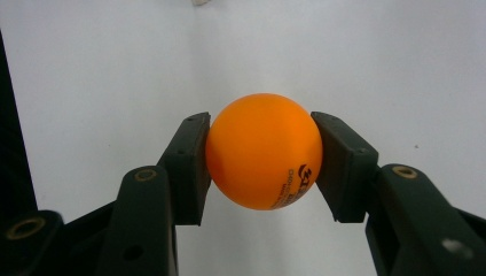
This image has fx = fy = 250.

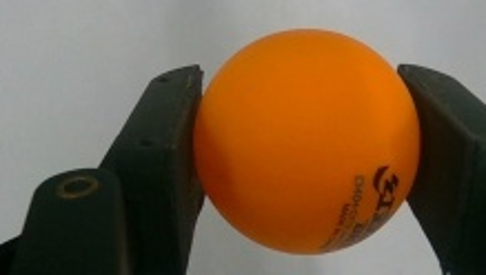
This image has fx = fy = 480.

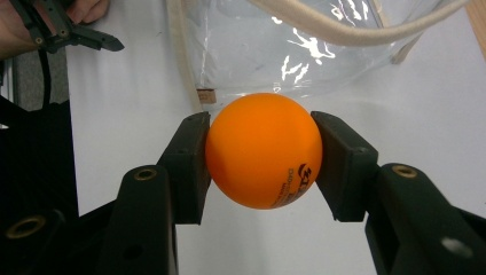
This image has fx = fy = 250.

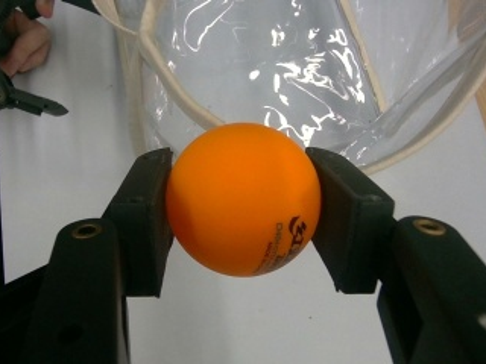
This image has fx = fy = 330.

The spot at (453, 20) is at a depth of 35.8 centimetres.
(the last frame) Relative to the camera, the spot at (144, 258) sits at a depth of 7.7 centimetres.
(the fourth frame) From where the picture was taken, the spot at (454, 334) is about 5.1 centimetres away.
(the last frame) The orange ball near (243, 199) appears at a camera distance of 8.3 centimetres.
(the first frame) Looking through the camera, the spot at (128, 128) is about 19.3 centimetres away.
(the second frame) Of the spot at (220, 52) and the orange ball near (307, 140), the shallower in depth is the orange ball near (307, 140).
